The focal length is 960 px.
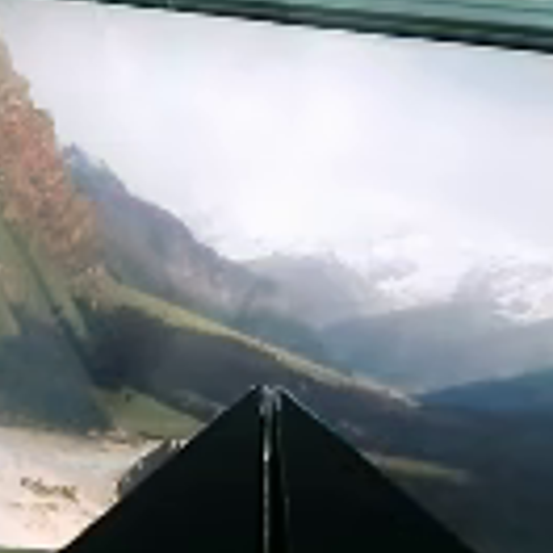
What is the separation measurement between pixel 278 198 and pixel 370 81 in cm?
17.3

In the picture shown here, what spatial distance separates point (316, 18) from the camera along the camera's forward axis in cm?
100.9

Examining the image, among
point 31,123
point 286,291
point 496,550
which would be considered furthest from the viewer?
point 31,123

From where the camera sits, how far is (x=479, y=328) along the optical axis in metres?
0.686

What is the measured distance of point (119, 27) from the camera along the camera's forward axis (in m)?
1.068

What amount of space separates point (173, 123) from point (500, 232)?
344 millimetres

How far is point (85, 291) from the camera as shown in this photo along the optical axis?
0.789m

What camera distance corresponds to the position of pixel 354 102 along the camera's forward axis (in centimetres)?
89.9

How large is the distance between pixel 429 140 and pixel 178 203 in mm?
225

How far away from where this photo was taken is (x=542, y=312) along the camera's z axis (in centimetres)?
68.6

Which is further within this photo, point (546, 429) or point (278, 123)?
point (278, 123)

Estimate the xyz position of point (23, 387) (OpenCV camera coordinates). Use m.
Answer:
(-0.193, 0.085, 0.726)

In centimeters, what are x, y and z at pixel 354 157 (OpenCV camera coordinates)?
(6.7, -10.4, 84.4)

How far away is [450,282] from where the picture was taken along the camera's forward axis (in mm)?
722

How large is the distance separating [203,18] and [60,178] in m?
0.266

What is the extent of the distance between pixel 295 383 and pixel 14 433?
0.210 metres

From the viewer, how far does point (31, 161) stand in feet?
3.044

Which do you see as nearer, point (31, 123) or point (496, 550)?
point (496, 550)

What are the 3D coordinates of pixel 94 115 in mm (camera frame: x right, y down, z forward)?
(-181, -160, 960)

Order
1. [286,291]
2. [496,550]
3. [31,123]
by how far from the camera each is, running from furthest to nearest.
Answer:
[31,123] > [286,291] > [496,550]

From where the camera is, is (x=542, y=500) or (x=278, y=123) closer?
(x=542, y=500)

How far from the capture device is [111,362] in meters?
0.729

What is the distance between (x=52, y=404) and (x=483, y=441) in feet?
1.030
